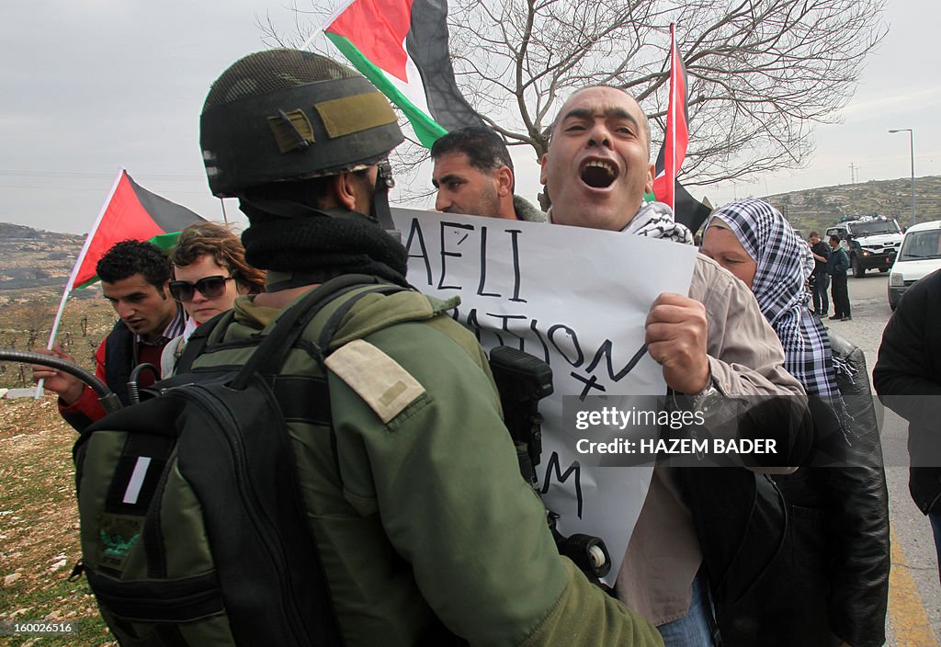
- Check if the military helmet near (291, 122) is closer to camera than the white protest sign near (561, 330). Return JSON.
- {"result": true}
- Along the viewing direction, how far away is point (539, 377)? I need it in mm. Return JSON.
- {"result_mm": 990}
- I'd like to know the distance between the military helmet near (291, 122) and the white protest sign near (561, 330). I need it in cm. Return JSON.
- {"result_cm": 48}
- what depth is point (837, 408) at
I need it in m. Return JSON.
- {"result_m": 1.53}
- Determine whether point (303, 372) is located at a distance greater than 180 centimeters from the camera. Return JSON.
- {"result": false}
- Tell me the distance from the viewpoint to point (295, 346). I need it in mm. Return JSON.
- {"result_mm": 853}
